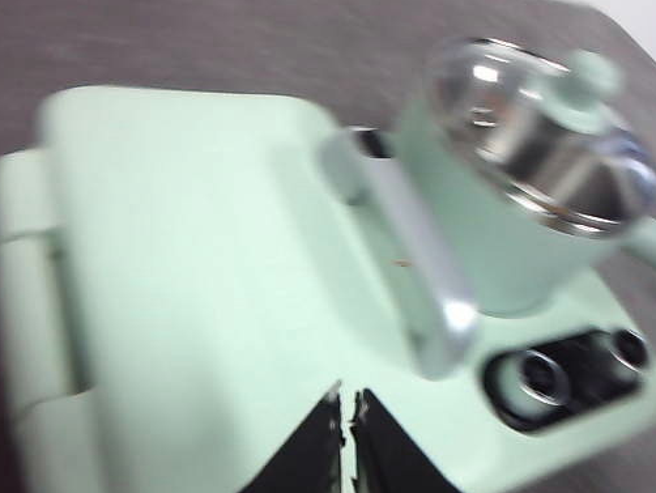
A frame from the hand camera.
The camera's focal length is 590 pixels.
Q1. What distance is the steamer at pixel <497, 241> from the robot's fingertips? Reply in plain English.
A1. Measured from the fingertips, the steamer at pixel <497, 241> is 22 cm away.

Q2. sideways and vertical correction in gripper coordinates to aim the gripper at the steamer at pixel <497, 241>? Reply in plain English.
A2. The in-plane displacement from the gripper axis to the steamer at pixel <497, 241> amounts to 8 cm right and 3 cm down.

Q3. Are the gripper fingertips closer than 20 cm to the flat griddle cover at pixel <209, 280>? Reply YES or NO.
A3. YES

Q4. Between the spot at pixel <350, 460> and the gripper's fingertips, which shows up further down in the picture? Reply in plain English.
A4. In the picture, the spot at pixel <350, 460> appears further down.

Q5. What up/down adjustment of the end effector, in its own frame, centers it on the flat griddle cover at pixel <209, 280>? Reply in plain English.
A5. In the tool frame, the vertical correction needed to align with the flat griddle cover at pixel <209, 280> is 3 cm down.

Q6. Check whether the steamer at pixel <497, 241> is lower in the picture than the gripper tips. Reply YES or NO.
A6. NO.

